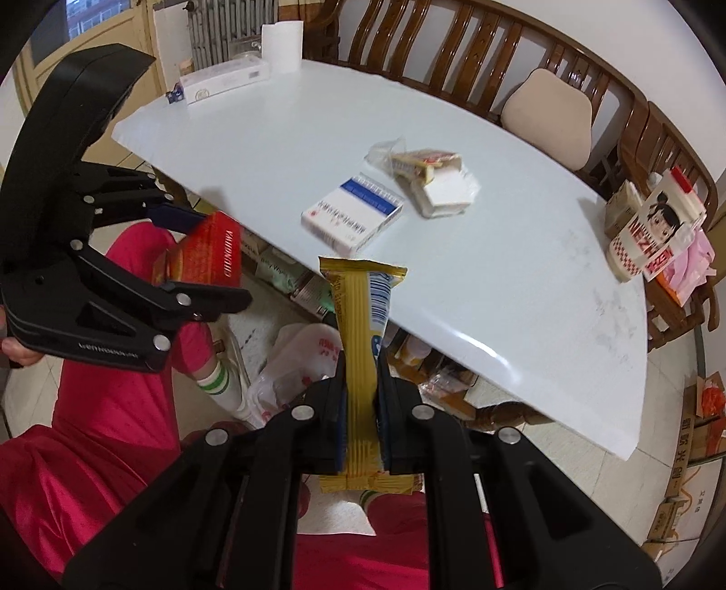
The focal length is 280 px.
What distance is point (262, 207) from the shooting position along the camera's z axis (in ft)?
0.866

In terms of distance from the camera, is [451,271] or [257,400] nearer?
[451,271]

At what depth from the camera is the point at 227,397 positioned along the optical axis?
0.540 meters

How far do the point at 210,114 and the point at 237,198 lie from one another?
25.5 cm

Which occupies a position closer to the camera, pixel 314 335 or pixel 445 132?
pixel 445 132

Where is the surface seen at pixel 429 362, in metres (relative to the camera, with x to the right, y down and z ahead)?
(0.135, 0.146, 0.550)

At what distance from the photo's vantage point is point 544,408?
0.197 m

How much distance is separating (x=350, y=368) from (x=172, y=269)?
5.77 inches

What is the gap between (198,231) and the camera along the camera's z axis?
0.503ft

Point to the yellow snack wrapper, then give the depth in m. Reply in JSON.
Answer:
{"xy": [363, 363], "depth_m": 0.096}

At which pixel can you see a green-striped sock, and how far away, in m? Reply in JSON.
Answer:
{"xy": [223, 381], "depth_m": 0.508}

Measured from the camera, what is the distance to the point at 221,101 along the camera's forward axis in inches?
14.91

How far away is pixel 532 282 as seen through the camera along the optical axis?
25.7 cm

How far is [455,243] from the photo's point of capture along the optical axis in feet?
0.874

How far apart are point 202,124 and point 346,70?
0.351 m

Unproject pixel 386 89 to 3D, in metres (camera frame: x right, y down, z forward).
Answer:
(0.046, -0.398, 0.445)

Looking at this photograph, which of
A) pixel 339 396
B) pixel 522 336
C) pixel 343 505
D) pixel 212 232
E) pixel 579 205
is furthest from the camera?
pixel 343 505

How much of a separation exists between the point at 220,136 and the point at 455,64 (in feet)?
3.926

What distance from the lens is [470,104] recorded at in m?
0.990
